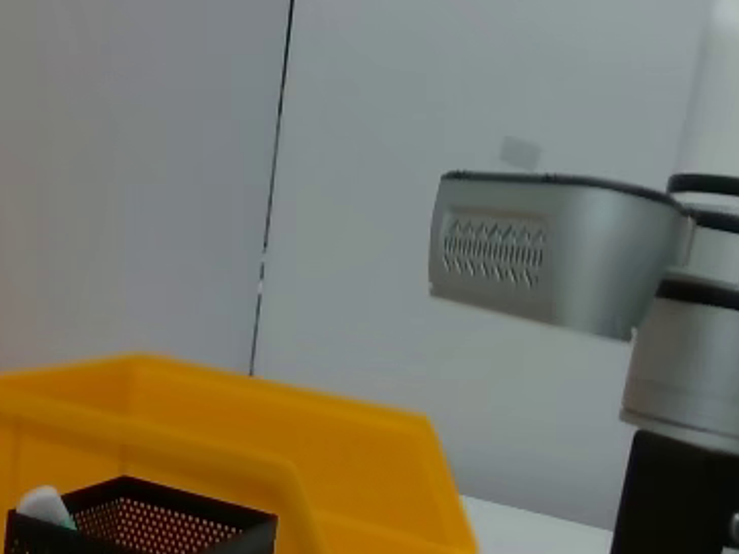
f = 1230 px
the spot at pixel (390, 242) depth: 0.984 m.
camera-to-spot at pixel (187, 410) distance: 0.667 m.
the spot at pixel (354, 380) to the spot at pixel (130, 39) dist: 0.355 m.
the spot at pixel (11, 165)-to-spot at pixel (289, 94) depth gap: 0.317 m.
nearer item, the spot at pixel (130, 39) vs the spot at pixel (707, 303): The spot at pixel (707, 303).
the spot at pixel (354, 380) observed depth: 1.001 m.
